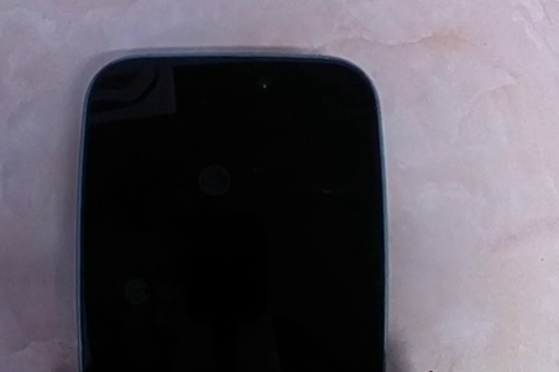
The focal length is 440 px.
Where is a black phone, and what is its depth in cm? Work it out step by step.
Position in the image: (233, 199)
Endpoints: (79, 271), (385, 271)
Apparent size = 385 - 79 = 306 px
Actual size: about 7.0 cm
Distance = focal length * actual size / apparent size = 440 * 7.0 / 306 = 10.1 cm
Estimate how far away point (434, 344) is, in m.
0.103
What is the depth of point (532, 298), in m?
0.105
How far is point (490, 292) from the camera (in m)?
0.105
